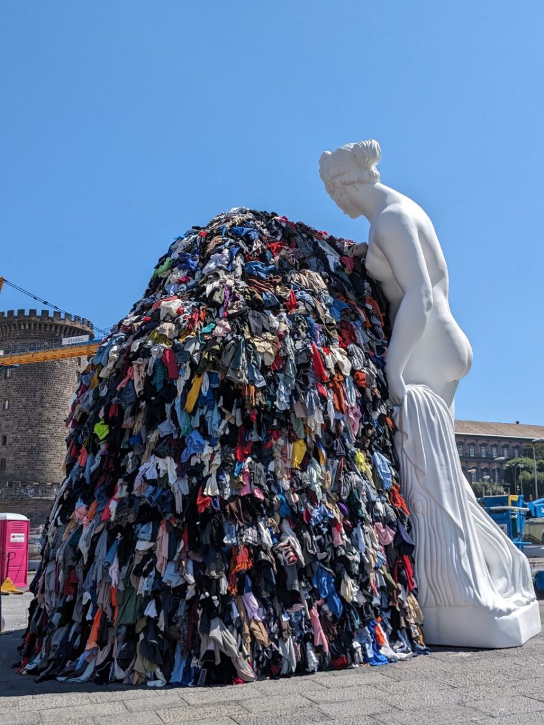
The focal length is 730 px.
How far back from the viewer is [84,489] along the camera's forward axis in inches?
237

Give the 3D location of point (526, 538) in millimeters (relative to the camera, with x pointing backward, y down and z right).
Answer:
(-26531, 6389, 9248)

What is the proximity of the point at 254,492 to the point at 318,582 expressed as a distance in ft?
2.93

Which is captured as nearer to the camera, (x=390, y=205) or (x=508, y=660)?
(x=508, y=660)

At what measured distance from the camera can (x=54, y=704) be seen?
4562 mm

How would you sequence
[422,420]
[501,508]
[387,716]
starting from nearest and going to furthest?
[387,716]
[422,420]
[501,508]

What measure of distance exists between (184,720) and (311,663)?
1434 mm

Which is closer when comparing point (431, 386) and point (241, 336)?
point (241, 336)

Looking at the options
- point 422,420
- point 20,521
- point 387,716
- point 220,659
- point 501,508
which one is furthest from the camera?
point 501,508

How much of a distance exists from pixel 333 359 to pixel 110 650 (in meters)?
2.97

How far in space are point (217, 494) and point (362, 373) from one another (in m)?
2.02

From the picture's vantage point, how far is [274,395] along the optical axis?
19.3 feet

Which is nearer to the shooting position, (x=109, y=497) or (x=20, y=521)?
(x=109, y=497)

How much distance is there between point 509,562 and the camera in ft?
22.9

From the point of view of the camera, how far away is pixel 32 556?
91.5 feet

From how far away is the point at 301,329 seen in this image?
633 centimetres

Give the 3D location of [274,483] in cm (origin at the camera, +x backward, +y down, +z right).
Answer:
(-569, 95, 2)

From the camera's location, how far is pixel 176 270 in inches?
274

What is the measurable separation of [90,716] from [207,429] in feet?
6.97

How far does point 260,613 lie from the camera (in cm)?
530

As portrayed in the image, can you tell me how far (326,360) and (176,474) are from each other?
172 centimetres

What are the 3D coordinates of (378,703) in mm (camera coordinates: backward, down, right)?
(-4523, 2117, 658)

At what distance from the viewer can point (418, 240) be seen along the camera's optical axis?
24.1 ft
